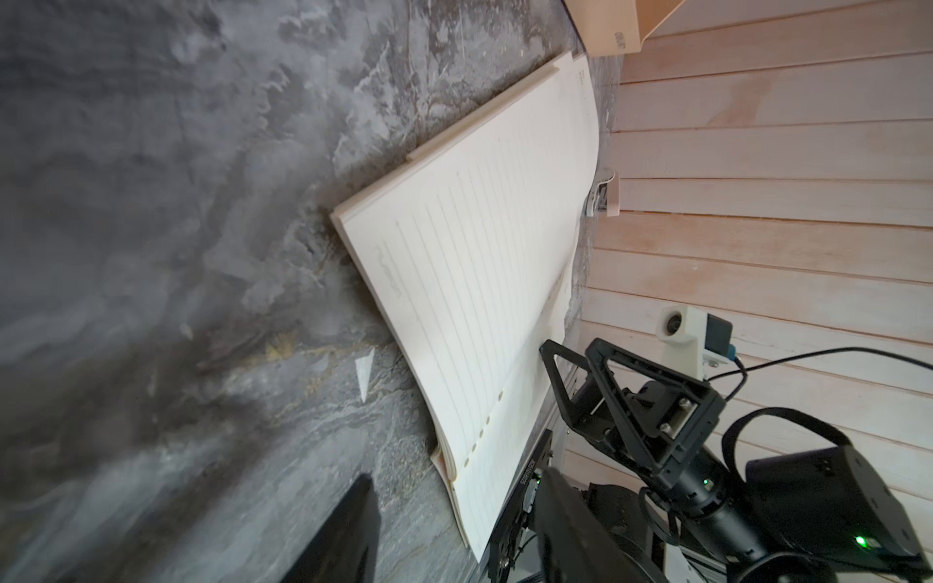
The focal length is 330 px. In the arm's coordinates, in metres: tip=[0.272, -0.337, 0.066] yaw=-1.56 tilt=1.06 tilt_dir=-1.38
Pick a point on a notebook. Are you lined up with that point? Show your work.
Notebook: pixel (458, 233)
Where the gripper would land, going straight down: (339, 424)
Error right in the image: about 0.067 m
Error up in the image: about 0.058 m
Image right, in the arm's axes = (cos(yaw), sin(yaw)) = (cos(-1.56), sin(-1.56)) = (0.011, -1.000)
Image up, in the arm's axes = (-sin(yaw), cos(yaw)) = (1.000, 0.011)
Move = error right * image right + error up * image up = 0.067 * (0.011, -1.000) + 0.058 * (1.000, 0.011) = (0.059, -0.066) m
Target = tip + move = (0.272, -0.337) + (0.059, -0.066) = (0.331, -0.403) m
Length of the move = sqrt(0.059^2 + (-0.066)^2) = 0.089 m
Lined up (within 0.02 m)? 0.089 >= 0.02, so no
